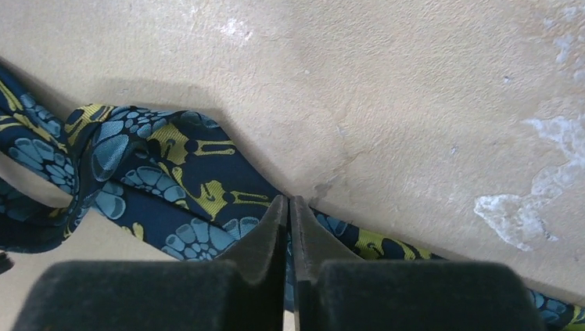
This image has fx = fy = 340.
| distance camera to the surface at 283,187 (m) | 0.16 |
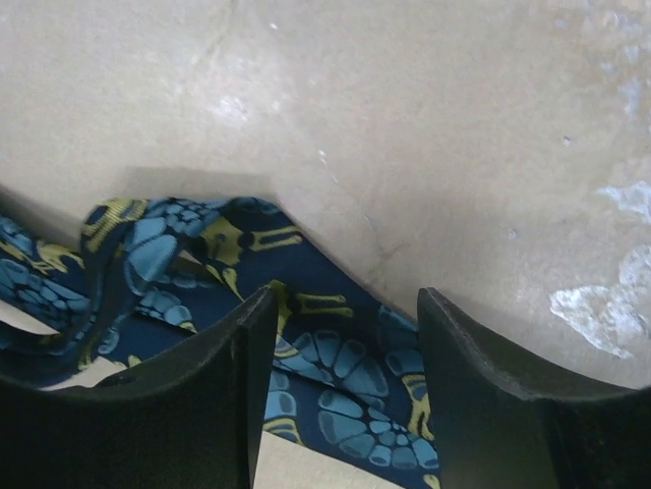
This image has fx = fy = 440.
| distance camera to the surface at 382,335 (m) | 0.15 |
